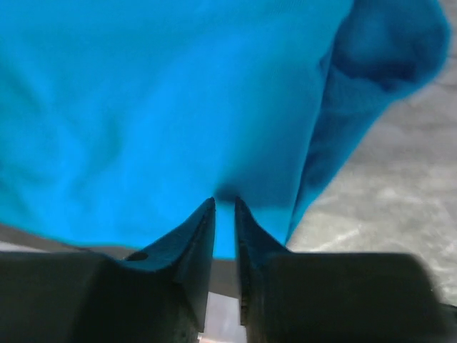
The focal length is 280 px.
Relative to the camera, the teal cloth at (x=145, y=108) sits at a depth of 13.1 cm.
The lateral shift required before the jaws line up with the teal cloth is 3.6 cm to the left.
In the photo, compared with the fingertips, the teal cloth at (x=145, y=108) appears higher.
